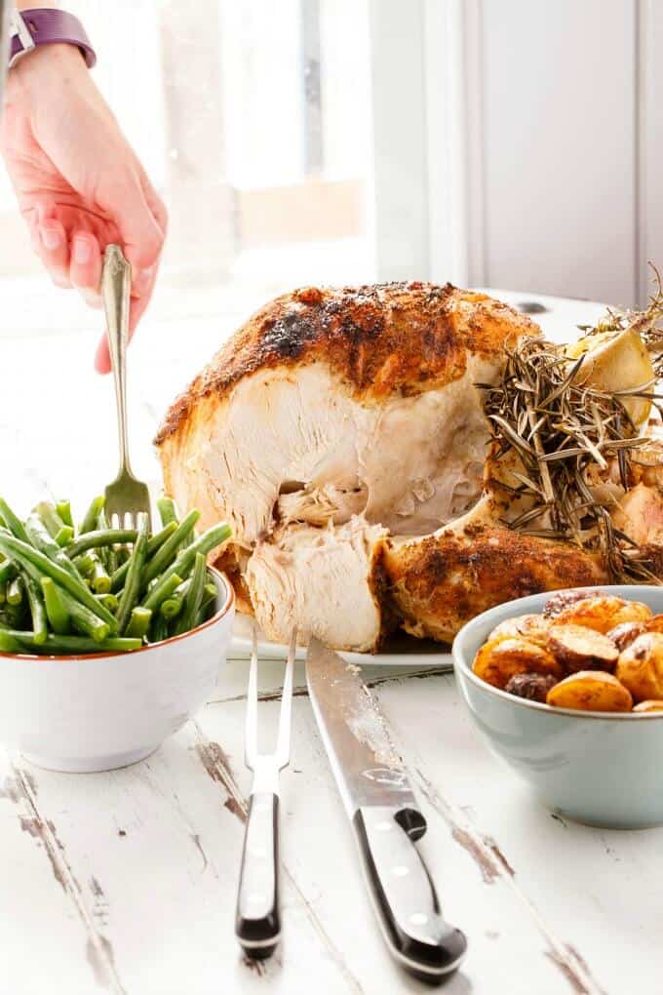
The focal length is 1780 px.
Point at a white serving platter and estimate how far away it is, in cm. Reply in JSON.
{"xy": [388, 656], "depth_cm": 104.3}
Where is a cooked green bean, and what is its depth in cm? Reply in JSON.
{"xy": [134, 577], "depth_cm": 97.7}
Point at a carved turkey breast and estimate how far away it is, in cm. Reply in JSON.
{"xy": [359, 465], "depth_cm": 110.2}
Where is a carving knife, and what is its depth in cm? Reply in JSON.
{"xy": [380, 817], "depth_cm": 86.5}
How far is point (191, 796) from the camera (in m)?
0.935
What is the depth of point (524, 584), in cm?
102.8
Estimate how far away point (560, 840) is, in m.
0.881
